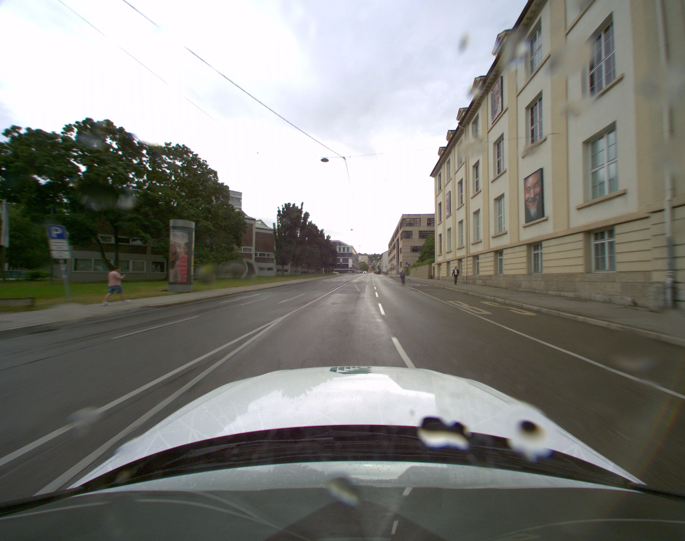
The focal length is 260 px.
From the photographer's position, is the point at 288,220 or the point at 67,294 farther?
the point at 288,220

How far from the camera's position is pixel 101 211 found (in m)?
23.2

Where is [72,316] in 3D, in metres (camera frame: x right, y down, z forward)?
(-9.14, 1.56, 8.52)

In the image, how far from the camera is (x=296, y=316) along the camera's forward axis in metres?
8.65

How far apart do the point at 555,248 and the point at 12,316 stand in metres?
23.2

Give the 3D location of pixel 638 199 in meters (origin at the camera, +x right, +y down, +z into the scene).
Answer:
(11.11, -2.63, 9.77)

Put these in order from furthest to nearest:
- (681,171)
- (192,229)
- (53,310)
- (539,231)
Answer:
(192,229) → (539,231) → (53,310) → (681,171)

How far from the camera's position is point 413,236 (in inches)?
2940

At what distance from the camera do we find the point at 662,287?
8344 millimetres

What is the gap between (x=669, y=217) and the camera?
8146 millimetres

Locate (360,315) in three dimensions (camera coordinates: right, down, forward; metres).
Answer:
(0.44, 1.54, 8.67)

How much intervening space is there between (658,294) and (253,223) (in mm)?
44841

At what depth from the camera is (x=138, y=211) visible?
2550cm

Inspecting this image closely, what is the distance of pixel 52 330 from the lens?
24.1 ft

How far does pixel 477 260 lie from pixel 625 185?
50.8ft

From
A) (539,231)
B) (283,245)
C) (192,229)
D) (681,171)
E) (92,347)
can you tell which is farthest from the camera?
(283,245)

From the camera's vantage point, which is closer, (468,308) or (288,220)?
(468,308)

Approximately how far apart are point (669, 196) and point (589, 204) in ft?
13.4

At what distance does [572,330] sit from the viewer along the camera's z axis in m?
6.59

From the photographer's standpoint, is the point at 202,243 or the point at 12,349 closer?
the point at 12,349

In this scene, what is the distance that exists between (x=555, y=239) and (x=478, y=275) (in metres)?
10.4

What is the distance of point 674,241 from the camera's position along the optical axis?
8.07 m

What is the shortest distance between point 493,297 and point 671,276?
20.6 feet
